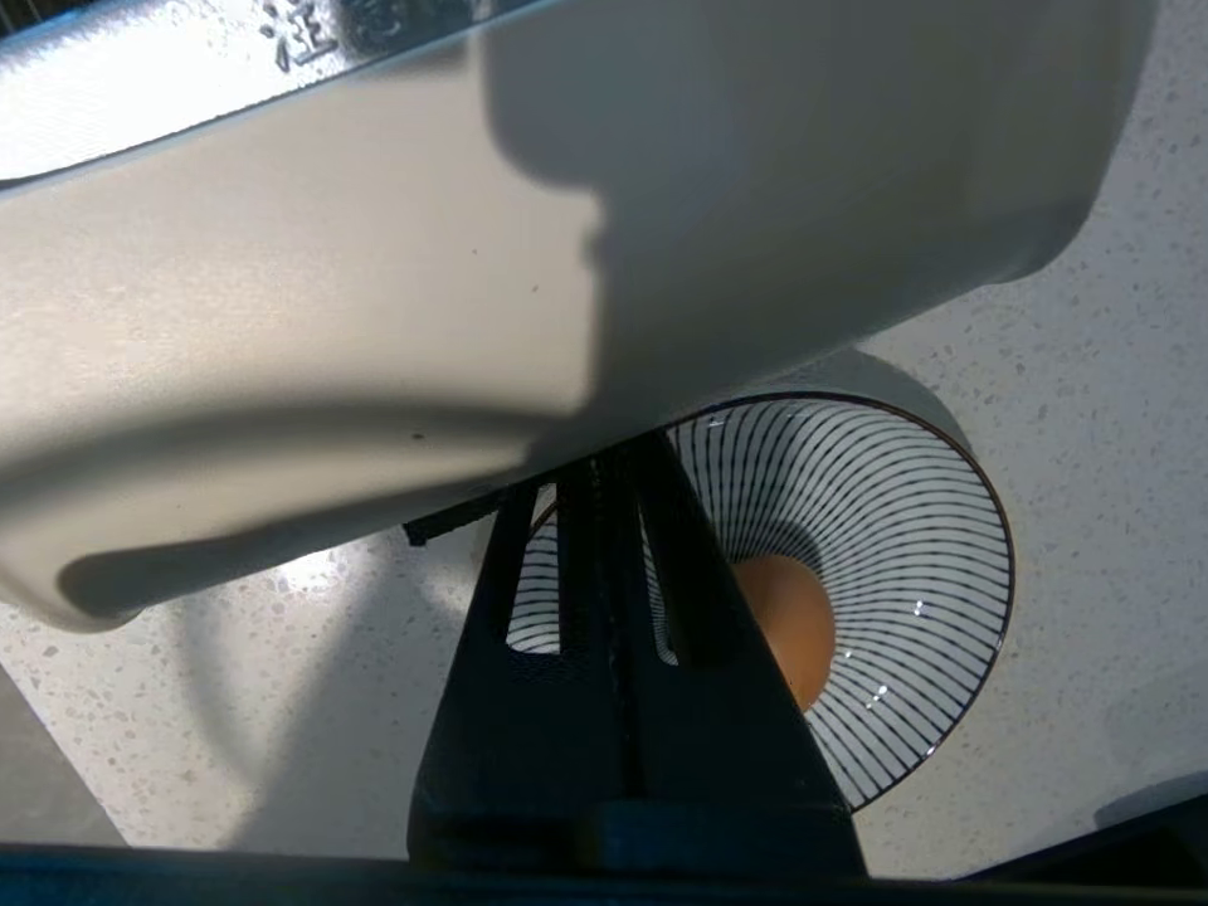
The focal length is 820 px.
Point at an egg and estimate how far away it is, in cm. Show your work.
Pixel: (792, 623)
Edge pixels: (766, 554), (827, 681)
Span in pixels = sqrt((827 - 766)**2 + (681 - 554)**2) = 141 px
Real span ~ 4.2 cm
Depth = focal length * real span / span in pixels = 820 * 4.2 / 141 = 24.4 cm
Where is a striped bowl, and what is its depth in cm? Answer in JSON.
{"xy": [911, 527], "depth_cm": 26.9}
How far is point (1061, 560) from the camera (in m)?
0.301
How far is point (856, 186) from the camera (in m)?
0.068
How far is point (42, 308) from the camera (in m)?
0.062
